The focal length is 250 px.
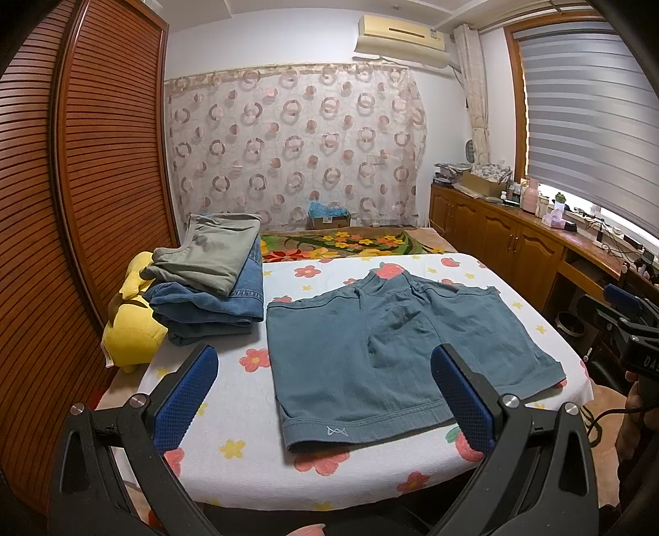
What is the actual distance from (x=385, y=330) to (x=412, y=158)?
199.5 cm

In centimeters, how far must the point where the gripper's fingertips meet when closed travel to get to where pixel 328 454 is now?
14.0

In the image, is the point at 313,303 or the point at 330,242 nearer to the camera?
the point at 313,303

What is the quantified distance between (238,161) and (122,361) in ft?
5.80

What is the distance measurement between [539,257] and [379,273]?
1.18 metres

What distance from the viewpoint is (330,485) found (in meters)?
0.16

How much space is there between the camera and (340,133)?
1.79 metres

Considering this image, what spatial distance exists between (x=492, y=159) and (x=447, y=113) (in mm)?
576

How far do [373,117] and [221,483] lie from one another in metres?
2.21

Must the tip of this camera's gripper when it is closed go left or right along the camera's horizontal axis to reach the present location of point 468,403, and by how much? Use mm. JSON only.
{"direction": "right", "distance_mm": 49}

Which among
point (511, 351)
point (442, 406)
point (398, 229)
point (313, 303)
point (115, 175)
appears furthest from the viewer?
point (398, 229)

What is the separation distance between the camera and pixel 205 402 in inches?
9.31

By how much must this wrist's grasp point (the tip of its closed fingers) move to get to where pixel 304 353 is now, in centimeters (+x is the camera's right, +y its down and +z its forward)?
(-2.2, 5.8, 17.4)

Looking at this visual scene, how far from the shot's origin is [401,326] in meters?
0.34

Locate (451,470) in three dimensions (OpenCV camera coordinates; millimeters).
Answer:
(120, 179, 164)

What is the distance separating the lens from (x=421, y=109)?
5.553 ft

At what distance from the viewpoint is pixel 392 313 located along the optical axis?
354mm

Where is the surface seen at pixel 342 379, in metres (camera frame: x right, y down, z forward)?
(0.023, 0.112, 0.266)

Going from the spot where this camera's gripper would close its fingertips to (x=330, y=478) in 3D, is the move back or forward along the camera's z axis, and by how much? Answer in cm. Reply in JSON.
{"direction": "forward", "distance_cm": 3.9}

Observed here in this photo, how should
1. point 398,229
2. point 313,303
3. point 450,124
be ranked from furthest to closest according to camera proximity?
point 450,124 → point 398,229 → point 313,303

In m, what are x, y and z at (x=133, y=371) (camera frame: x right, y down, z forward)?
(-0.491, 0.245, 0.497)

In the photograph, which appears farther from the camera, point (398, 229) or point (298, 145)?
point (298, 145)

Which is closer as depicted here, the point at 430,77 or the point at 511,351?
the point at 511,351

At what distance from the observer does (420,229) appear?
59.34 inches

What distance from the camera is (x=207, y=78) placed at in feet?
4.69

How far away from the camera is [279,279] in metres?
0.48

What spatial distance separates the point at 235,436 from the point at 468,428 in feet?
0.73
